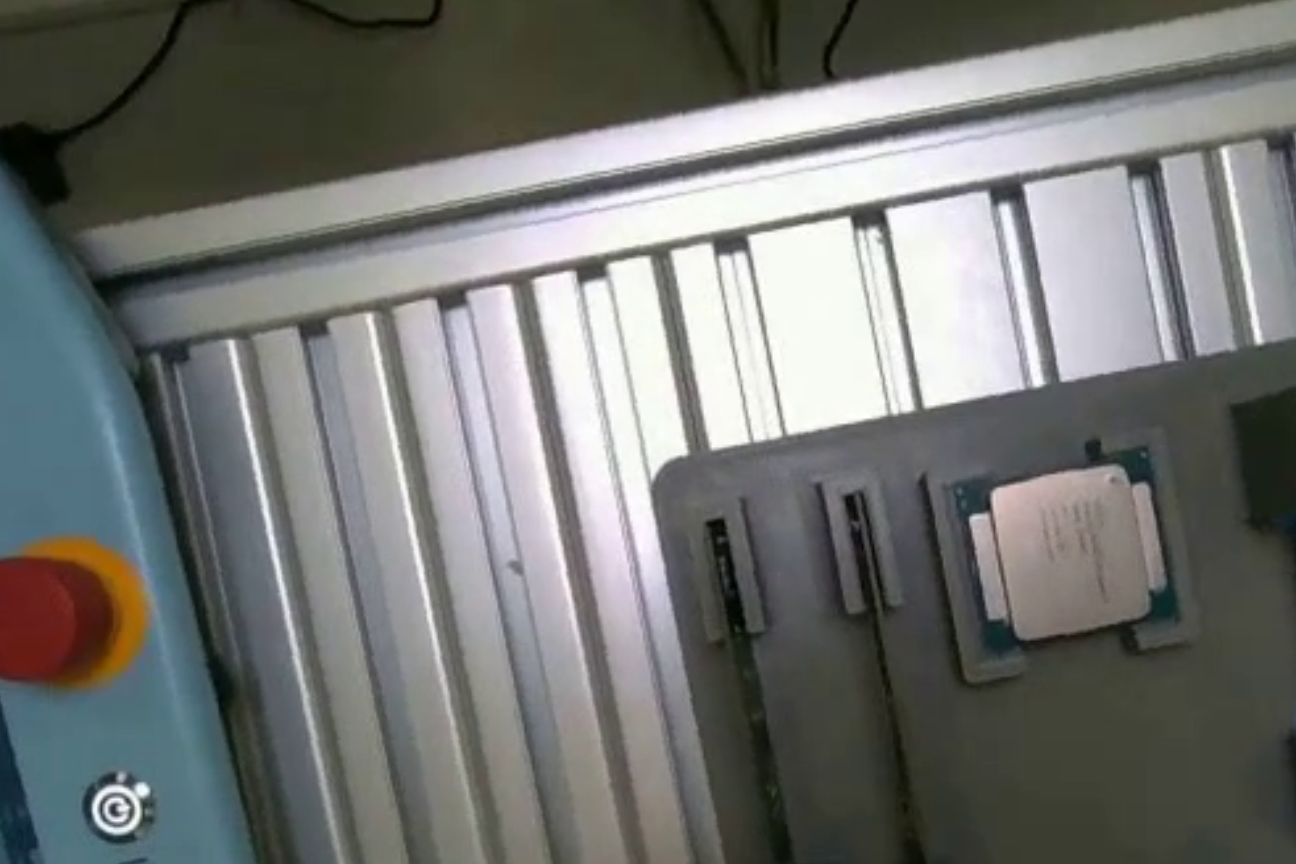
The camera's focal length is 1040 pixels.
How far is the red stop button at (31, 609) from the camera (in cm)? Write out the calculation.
Actual size: about 2.8 cm
Edges: (31, 557), (31, 680)
Size in the image = 680 - 557 = 123 px
Distance from the camera = focal length * actual size / size in the image = 1040 * 2.8 / 123 = 23.7 cm
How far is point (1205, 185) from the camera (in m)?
0.29
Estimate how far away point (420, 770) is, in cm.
29.7
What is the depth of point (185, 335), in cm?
29.0
